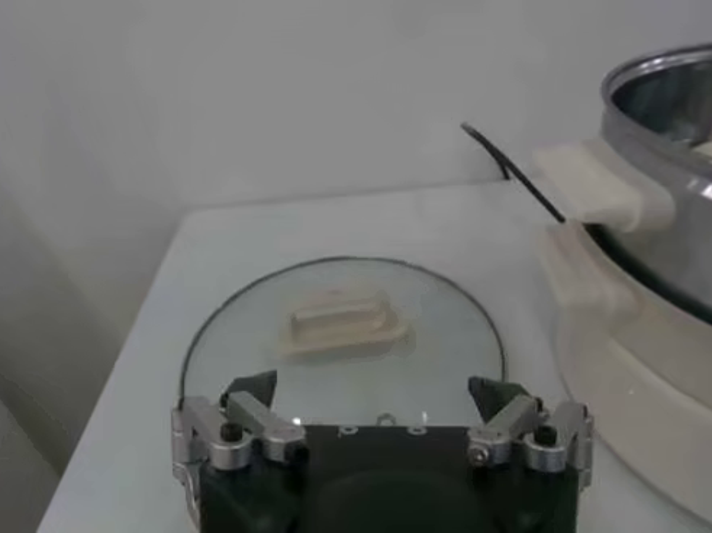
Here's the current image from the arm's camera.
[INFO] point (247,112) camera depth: 23 inches
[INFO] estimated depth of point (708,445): 10 inches
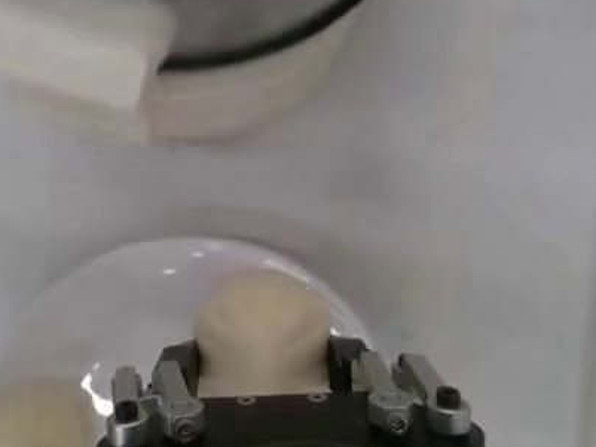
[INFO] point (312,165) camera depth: 16 inches
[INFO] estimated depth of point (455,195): 17 inches
